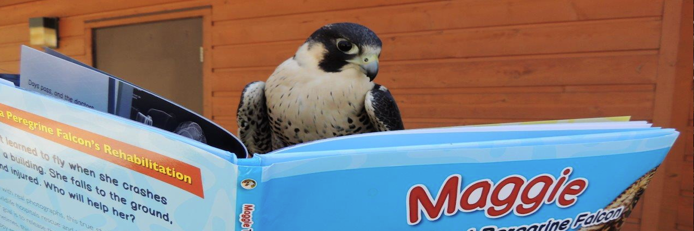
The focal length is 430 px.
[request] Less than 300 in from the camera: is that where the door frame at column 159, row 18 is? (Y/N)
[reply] Y
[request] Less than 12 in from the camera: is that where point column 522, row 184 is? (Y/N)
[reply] N
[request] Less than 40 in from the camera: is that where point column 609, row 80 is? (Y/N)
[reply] N
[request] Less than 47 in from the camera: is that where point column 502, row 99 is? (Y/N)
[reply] N
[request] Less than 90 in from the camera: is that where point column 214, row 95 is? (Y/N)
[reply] N
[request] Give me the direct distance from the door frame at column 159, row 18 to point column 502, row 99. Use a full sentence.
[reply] The distance separating the door frame at column 159, row 18 and point column 502, row 99 is roughly 2.493 m.
